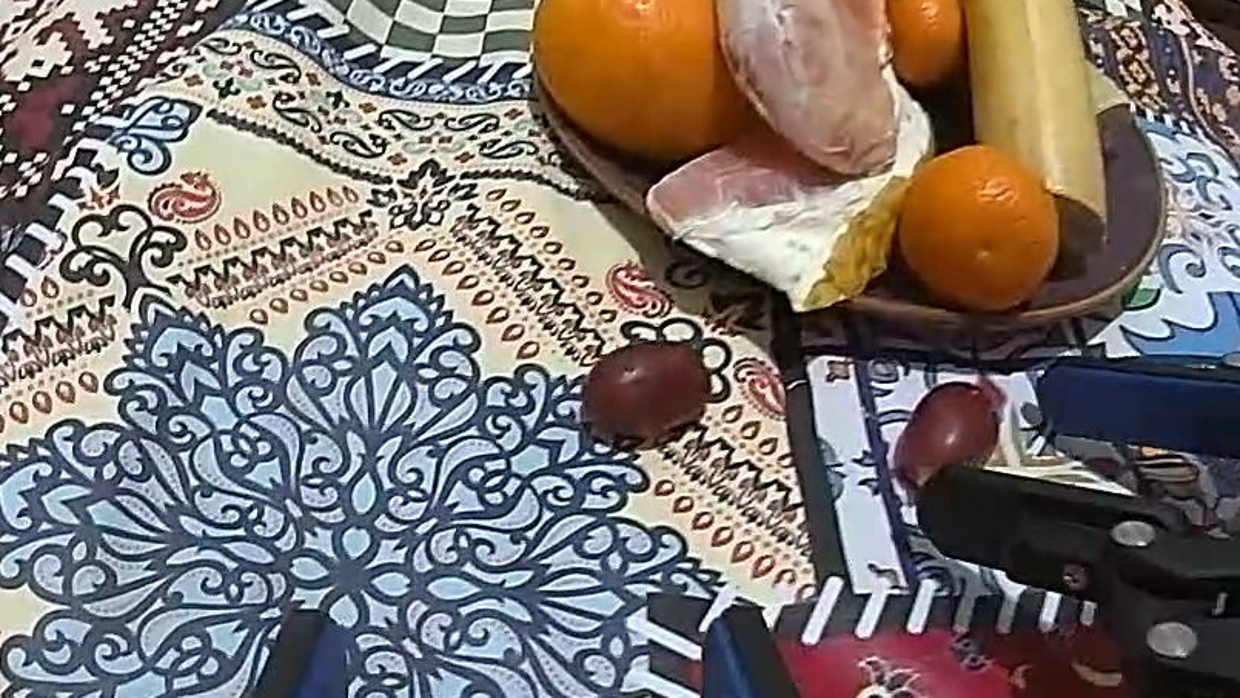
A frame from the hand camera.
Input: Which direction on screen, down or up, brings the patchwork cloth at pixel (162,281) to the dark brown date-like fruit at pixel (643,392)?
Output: down
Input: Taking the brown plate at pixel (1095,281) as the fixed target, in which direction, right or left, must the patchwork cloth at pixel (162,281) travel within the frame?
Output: right
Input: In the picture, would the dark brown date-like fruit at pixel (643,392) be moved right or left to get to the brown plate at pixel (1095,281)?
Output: right
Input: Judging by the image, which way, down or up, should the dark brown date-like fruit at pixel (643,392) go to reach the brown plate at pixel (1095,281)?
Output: up
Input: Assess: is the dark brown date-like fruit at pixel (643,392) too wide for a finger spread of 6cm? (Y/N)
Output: N
